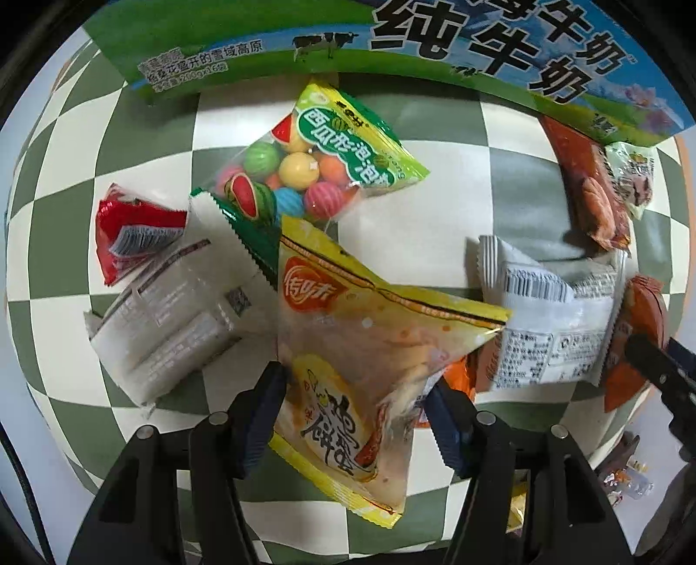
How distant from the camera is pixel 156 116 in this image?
0.09 m

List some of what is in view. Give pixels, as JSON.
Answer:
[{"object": "milk carton box", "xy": [435, 48]}, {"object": "red packet", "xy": [130, 230]}, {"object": "grey-white packet", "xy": [548, 321]}, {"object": "white wrapper", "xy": [174, 312]}]

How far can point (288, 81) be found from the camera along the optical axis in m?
0.10

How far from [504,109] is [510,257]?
3.43 inches

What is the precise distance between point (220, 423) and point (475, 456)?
0.252 ft

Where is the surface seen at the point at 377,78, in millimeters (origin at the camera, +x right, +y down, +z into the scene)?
(12, -107, 100)

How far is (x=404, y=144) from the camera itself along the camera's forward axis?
10.7cm

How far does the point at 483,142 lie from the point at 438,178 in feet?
0.12

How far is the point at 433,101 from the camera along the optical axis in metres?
0.10

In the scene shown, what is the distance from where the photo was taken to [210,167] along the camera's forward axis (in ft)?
0.33

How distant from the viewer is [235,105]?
0.10 m

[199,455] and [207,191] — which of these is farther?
[207,191]

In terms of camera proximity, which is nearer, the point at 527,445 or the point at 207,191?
the point at 527,445

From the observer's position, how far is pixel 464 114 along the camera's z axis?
0.10m

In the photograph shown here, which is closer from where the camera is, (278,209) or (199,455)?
(199,455)

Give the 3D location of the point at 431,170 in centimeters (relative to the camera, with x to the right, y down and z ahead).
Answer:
(3.6, -5.7, 11.0)

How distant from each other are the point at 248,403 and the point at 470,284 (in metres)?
0.11

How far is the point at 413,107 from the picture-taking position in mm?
103
